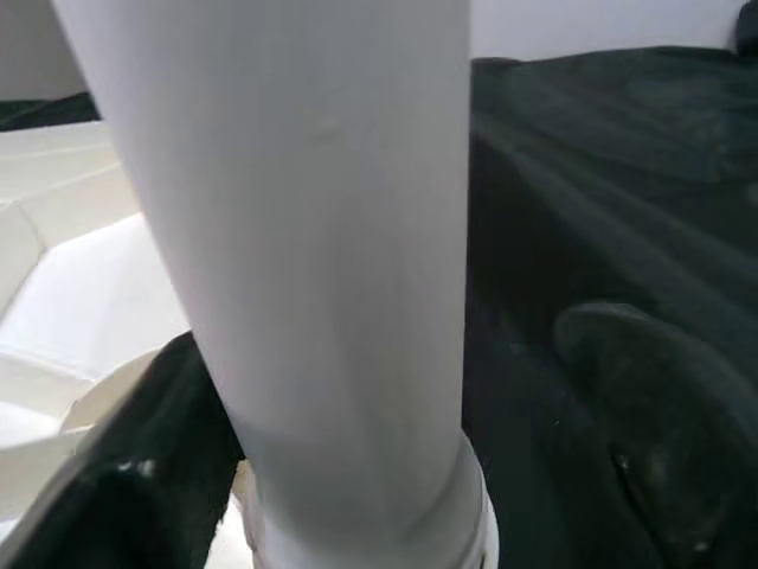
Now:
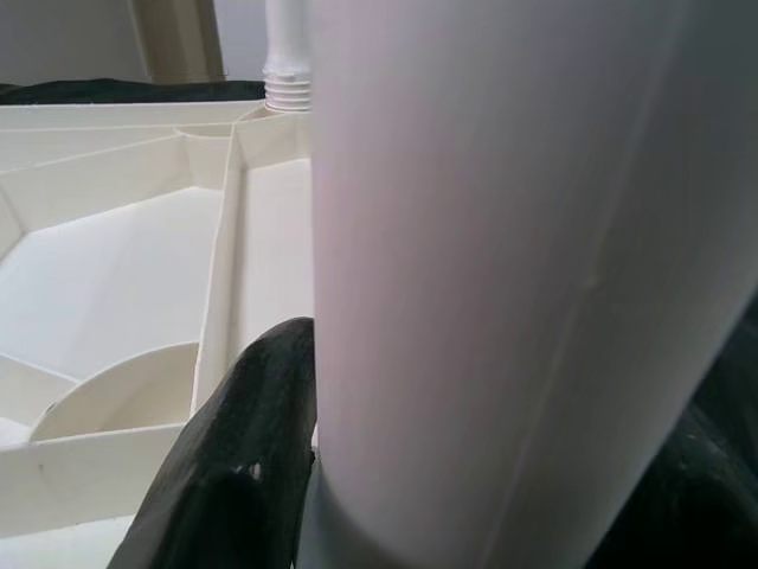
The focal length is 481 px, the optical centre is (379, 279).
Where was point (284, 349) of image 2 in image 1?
on the gripper
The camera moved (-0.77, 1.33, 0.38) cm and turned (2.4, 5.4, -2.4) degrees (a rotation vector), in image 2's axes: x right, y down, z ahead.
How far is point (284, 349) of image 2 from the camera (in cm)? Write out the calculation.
Same point in image 1: it moves with the camera, so can't triangulate
Estimated depth ≈ 7.1 cm
